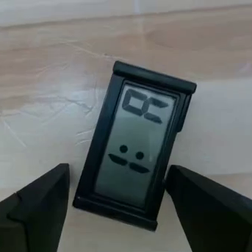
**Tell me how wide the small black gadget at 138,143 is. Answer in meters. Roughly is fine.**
approx. 0.03m

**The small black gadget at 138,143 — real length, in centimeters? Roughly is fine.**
approx. 6cm

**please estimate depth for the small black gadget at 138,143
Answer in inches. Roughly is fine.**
approx. 4in

